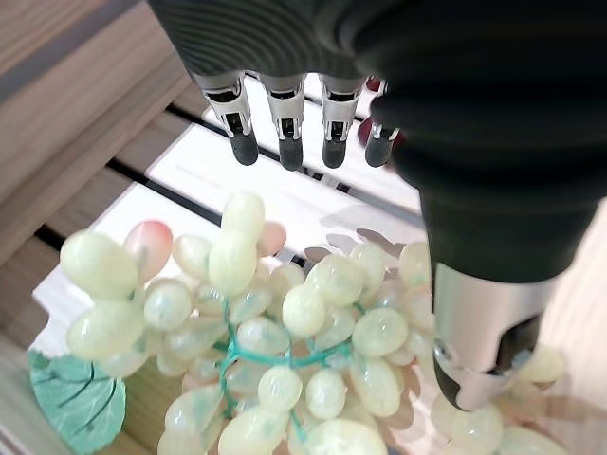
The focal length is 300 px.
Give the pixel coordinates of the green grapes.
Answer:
(285, 352)

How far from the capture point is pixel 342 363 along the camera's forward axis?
0.521 ft

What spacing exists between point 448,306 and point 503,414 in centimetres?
10.4

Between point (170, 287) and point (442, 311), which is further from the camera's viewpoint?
point (170, 287)

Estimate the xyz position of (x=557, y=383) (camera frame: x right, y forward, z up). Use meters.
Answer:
(0.126, 0.150, -0.070)

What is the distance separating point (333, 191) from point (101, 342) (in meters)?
0.206

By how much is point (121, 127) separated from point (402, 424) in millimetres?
336

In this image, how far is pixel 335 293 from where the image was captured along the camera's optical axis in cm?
14.1

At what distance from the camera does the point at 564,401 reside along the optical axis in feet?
0.478

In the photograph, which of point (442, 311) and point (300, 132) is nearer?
point (442, 311)

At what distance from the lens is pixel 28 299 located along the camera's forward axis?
8.57 inches

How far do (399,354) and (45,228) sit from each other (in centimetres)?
29.5

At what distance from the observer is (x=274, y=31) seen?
67 millimetres

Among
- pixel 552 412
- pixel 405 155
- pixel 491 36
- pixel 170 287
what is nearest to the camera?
pixel 491 36

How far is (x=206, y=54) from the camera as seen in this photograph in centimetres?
8.0

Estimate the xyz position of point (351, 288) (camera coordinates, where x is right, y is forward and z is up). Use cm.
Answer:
(2.1, 14.3, -2.1)

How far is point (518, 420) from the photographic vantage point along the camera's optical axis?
140mm

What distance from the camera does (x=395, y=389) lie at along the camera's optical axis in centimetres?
15.7
